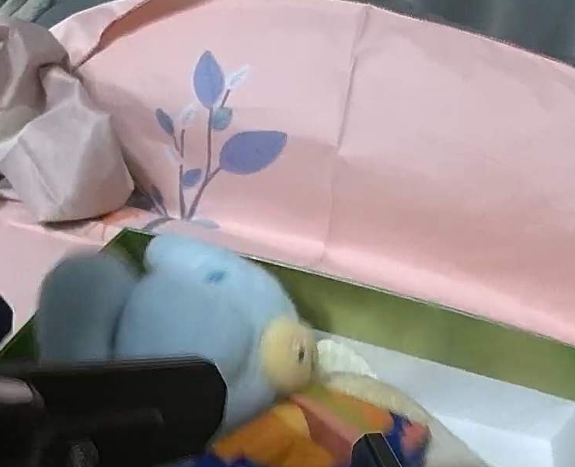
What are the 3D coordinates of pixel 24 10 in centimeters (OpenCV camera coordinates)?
(-28.3, -26.8, 44.5)

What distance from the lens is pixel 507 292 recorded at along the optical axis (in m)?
0.369

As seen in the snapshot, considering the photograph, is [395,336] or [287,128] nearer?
[395,336]

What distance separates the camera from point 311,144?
371mm

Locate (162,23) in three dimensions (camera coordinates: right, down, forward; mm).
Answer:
(-107, -195, 397)

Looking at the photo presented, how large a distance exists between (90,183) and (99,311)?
22.6cm

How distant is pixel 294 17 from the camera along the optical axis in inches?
15.15

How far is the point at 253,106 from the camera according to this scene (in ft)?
1.236

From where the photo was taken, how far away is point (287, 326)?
0.158 metres

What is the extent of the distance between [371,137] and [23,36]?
287 millimetres

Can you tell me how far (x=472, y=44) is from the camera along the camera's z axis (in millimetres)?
366

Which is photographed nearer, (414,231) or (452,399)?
(452,399)

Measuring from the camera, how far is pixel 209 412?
0.253 feet

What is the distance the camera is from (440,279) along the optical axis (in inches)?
14.94

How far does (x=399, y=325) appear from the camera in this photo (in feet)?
0.729

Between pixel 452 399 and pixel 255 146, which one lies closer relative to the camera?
pixel 452 399

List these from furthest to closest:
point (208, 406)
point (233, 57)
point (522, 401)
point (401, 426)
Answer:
1. point (233, 57)
2. point (522, 401)
3. point (401, 426)
4. point (208, 406)

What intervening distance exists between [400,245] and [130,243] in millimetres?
225

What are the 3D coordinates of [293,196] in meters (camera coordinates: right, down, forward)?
(0.005, -0.031, 0.392)

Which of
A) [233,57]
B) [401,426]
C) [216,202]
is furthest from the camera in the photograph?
[216,202]

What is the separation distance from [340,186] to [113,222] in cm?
18.0

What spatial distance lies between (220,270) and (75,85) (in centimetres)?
27.8

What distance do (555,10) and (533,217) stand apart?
1.723ft
